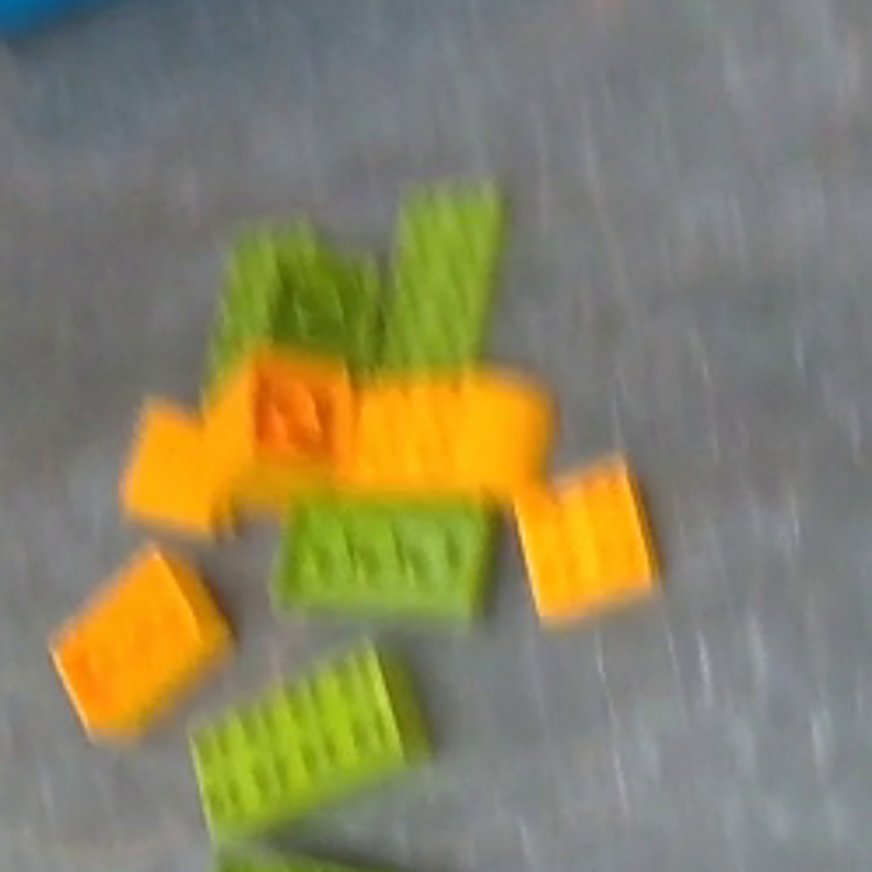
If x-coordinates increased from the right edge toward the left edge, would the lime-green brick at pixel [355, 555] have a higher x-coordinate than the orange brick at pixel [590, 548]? yes
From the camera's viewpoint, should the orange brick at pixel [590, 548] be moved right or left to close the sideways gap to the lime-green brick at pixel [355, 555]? left
